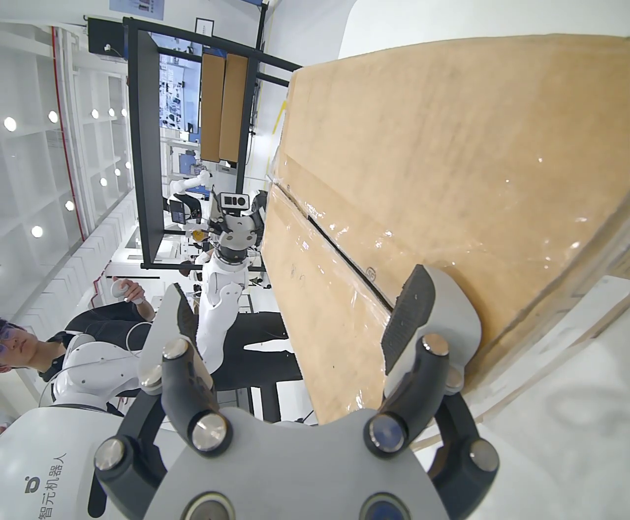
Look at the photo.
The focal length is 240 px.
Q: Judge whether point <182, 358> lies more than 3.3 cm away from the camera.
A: Yes.
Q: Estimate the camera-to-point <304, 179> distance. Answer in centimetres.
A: About 23.5 cm.
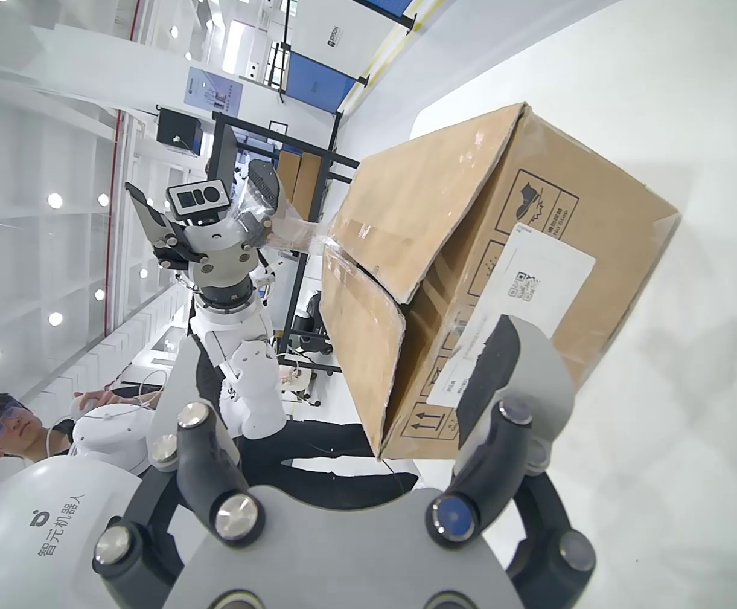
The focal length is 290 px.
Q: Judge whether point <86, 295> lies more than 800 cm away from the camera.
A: No.
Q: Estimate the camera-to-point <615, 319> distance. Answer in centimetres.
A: About 22.6 cm.
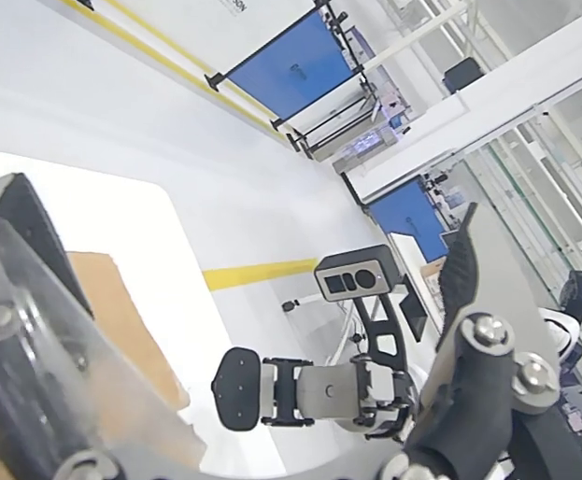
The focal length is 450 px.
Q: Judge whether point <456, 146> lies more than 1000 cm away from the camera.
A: No.
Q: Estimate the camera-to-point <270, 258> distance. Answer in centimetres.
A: About 287.3 cm.
